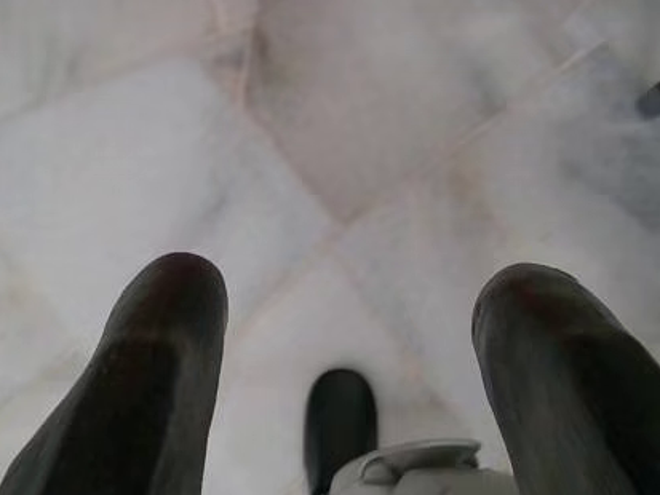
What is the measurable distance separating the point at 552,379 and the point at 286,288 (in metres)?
0.587

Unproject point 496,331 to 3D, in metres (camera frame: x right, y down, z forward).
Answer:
(0.025, 0.013, 0.098)

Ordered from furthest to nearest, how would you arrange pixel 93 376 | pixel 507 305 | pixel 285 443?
pixel 285 443, pixel 507 305, pixel 93 376

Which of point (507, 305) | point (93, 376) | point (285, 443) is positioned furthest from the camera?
point (285, 443)

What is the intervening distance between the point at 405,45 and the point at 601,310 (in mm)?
655

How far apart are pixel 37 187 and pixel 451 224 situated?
44.0 cm

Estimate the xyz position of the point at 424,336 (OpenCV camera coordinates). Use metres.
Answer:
(0.093, 0.089, 0.649)

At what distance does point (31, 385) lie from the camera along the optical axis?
65.3 cm

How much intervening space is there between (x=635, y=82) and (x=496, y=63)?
14.5 cm

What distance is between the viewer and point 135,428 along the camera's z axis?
0.203 feet

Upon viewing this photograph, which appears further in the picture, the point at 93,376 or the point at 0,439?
the point at 0,439

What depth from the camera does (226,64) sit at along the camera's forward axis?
70.1cm

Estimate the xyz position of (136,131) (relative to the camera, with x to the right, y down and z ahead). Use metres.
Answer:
(-0.208, -0.124, 0.692)

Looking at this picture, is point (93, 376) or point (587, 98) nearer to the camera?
point (93, 376)

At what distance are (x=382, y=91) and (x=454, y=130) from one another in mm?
86

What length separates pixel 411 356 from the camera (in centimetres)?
64.6

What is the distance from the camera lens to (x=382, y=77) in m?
0.695

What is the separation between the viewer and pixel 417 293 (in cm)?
65.6

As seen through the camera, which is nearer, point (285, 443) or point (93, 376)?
point (93, 376)

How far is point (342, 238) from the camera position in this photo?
66.7cm

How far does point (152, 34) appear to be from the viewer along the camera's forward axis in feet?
2.330

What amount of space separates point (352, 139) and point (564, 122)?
221 millimetres

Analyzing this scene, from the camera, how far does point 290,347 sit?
65.0 cm
